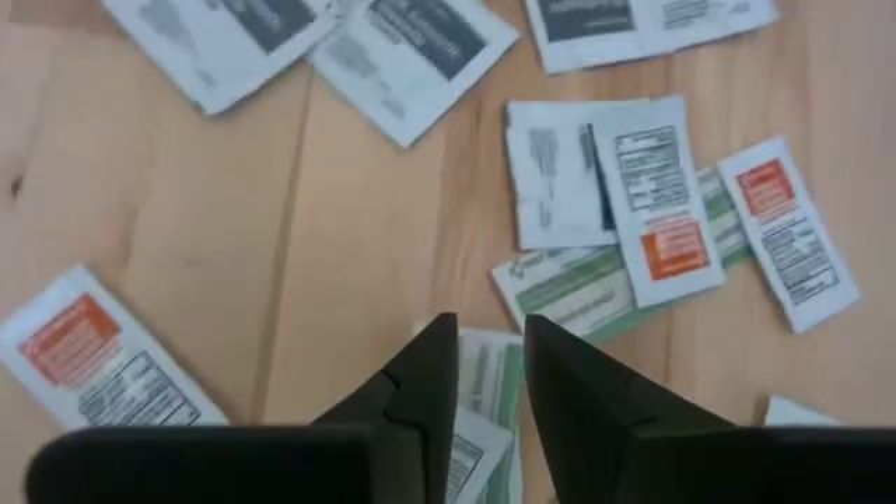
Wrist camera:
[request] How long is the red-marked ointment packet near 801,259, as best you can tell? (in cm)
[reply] 6.2 centimeters.
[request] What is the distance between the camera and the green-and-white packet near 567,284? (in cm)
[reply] 14.4 centimeters.
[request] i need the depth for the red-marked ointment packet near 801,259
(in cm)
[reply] 15.5 centimeters.
